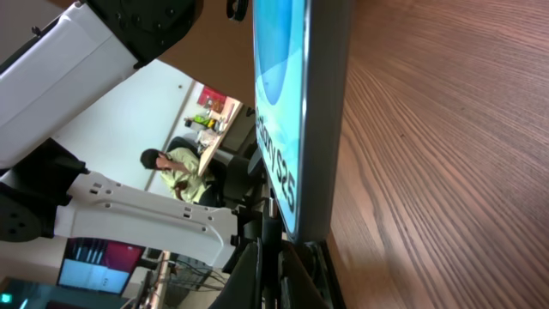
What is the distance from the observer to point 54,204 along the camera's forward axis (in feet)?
0.91

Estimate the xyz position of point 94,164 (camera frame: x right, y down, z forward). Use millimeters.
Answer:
(-1594, 96, 2486)

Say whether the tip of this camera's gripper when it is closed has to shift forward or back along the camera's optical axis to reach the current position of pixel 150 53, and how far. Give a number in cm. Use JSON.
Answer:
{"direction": "forward", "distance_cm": 11.5}

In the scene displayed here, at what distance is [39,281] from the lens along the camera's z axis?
2995mm

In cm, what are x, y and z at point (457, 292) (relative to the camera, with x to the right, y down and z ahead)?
(17.7, 13.2, 26.3)

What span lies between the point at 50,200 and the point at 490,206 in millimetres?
432

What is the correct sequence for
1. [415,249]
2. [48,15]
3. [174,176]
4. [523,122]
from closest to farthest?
1. [523,122]
2. [415,249]
3. [48,15]
4. [174,176]

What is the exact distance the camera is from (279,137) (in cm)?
6.7

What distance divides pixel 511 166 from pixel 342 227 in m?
0.23

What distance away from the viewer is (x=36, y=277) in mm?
2967

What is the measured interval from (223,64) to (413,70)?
0.48 meters

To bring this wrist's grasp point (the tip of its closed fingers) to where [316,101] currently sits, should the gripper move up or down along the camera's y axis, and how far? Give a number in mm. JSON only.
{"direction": "up", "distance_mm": 43}

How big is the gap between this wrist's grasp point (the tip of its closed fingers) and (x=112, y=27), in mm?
196

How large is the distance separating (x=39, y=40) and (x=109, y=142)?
100.25 inches

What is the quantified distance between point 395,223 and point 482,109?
0.17 m

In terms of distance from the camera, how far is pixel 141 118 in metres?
2.36

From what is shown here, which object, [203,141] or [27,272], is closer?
[203,141]

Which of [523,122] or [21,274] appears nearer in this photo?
[523,122]

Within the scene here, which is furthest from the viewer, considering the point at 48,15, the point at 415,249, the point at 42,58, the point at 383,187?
the point at 48,15

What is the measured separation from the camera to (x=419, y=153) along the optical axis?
0.36 meters

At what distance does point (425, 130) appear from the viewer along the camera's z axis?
0.37 metres

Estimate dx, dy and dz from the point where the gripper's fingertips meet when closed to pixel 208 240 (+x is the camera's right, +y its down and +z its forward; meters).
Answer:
(-0.077, 0.071, 0.242)

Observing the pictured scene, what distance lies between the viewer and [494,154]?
10.98 inches

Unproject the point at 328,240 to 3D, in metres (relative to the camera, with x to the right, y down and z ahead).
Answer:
(0.093, 0.142, 0.452)

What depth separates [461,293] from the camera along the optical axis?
0.26 meters

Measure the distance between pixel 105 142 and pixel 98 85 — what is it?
8.376 ft
